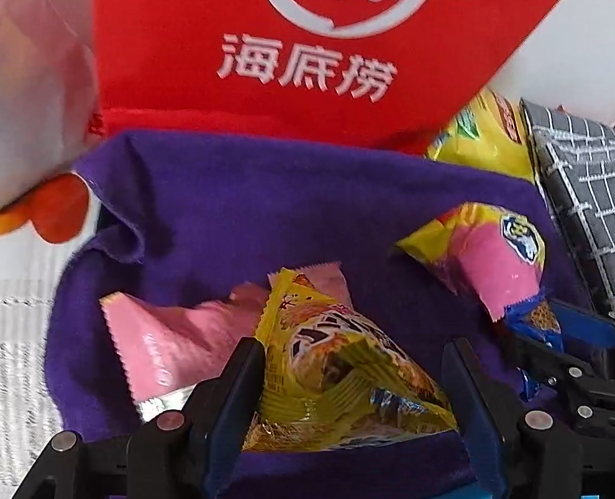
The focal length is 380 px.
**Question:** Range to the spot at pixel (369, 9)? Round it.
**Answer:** approximately 16 cm

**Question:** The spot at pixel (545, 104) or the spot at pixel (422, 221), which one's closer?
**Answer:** the spot at pixel (422, 221)

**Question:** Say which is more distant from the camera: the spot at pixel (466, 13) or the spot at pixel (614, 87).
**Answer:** the spot at pixel (614, 87)

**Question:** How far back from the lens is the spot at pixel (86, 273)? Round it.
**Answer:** approximately 15 cm

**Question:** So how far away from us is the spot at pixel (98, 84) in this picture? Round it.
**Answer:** approximately 17 cm

